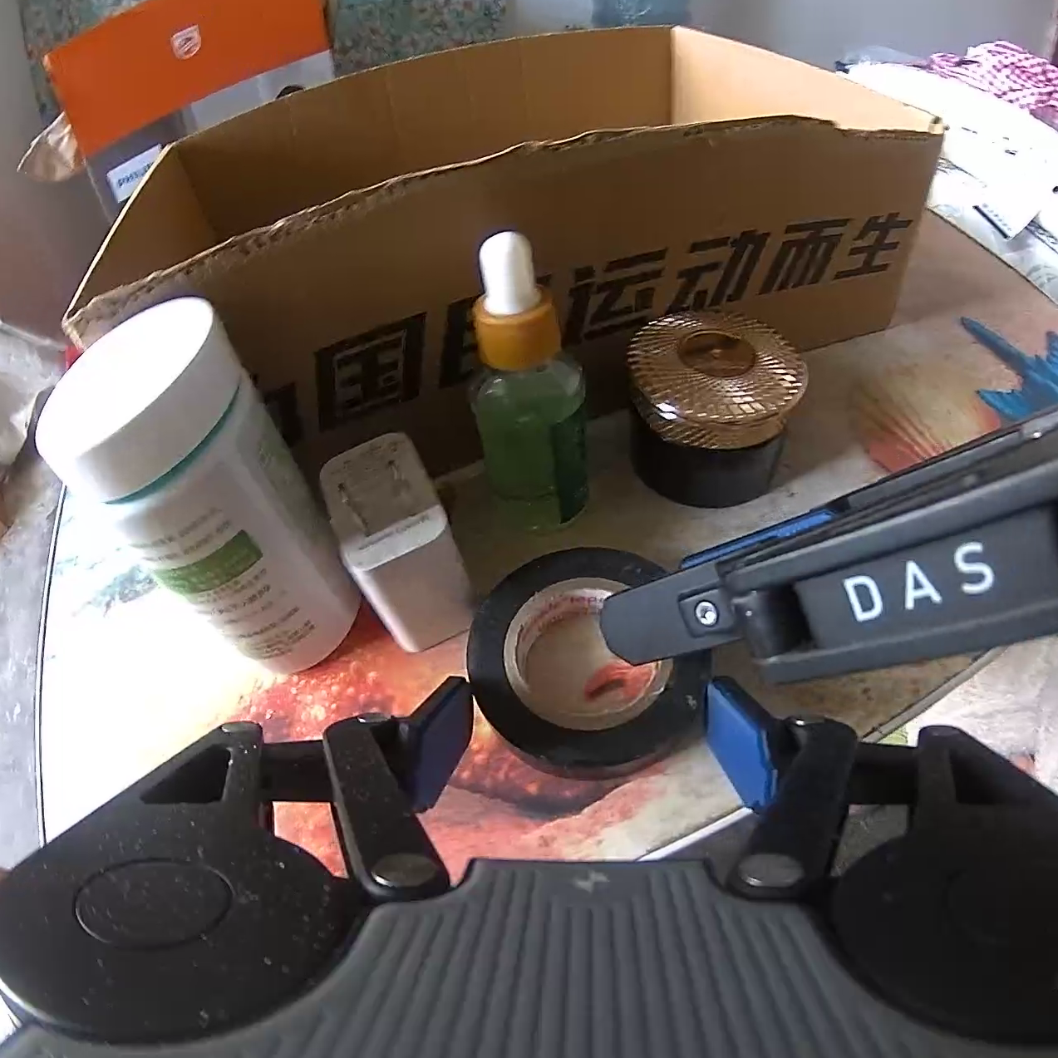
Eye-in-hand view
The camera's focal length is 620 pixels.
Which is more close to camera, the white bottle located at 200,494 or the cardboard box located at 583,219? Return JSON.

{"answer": "white bottle"}

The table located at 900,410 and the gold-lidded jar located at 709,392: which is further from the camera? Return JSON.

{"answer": "table"}

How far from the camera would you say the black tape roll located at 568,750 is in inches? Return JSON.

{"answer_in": 5.6}

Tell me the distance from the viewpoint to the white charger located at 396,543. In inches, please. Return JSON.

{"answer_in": 6.1}

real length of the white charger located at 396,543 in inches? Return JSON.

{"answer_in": 2.6}

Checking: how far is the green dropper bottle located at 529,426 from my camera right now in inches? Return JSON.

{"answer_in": 6.8}

